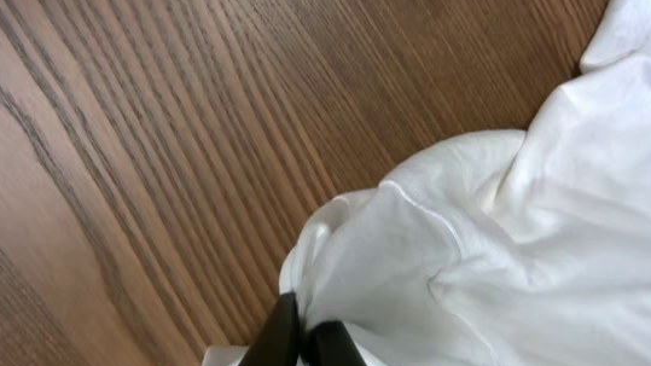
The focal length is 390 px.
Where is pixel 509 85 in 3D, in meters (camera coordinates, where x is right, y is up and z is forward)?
(0.086, 0.046, 0.186)

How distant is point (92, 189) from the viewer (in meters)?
0.175

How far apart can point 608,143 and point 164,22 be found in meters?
0.216

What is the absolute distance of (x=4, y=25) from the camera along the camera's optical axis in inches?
6.35

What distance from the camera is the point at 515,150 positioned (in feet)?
0.615

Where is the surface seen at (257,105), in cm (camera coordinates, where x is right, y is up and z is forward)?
(-3.1, 3.5, 17.7)

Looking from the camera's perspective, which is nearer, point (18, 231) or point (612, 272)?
point (18, 231)

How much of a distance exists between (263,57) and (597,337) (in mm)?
222

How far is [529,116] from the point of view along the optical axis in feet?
0.622

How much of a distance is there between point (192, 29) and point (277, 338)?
147mm

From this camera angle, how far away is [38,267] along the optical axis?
17.8cm

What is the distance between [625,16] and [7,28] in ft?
0.912

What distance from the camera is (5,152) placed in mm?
169

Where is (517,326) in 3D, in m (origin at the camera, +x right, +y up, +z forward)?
(0.098, -0.073, 0.205)

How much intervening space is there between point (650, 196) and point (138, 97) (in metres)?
0.252

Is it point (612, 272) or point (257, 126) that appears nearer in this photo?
point (257, 126)

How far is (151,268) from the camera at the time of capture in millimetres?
183

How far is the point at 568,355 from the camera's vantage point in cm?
21.3

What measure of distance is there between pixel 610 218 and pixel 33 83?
0.282 meters

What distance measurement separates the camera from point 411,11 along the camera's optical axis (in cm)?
17.7
